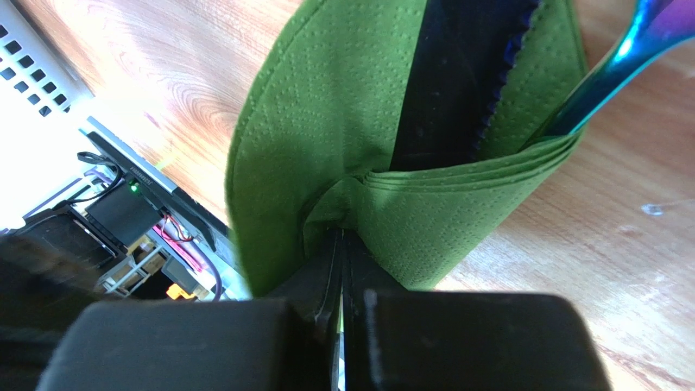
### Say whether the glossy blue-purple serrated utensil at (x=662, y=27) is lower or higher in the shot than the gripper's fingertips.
higher

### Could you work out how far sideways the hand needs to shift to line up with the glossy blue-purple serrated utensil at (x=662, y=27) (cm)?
right by 4.2

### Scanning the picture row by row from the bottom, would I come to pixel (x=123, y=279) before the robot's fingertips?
yes

